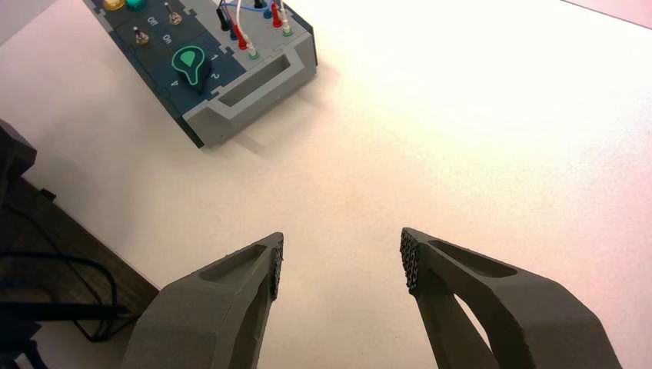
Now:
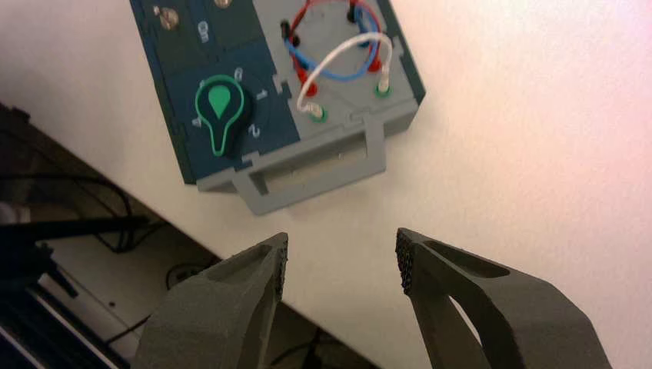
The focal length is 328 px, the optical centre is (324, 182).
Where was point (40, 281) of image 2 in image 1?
[16, 361]
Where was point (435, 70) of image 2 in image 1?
[405, 175]
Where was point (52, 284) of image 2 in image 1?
[26, 364]
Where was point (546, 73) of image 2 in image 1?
[491, 180]
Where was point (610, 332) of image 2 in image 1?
out of view
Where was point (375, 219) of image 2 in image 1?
[357, 299]
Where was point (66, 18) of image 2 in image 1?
[109, 123]
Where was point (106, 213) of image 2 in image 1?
[89, 299]
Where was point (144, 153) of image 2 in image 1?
[153, 233]
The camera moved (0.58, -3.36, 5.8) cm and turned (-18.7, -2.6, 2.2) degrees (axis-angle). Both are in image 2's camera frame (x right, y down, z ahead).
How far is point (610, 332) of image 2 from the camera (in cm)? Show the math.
Same point in image 1: out of view, so can't triangulate
Depth by eye ≈ 31.3 cm
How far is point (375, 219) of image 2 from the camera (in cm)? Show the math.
Same point in image 1: (357, 299)
Lens distortion: small
With the camera's turn undone = (357, 299) rotated by (18.7, 2.6, -2.2) degrees = (372, 186)
Disparity in y = 186 - 219 = -33 px
Pixels from centre = 186 - 182 = 4 px
Depth = (focal length * move down - pixels from centre * move ahead) / disparity = (328 * (-3.36) - 4 * 5.8) / (-33) = (-1102.08 - 23.2) / (-33) = -1125.28 / (-33) = 34.1 cm
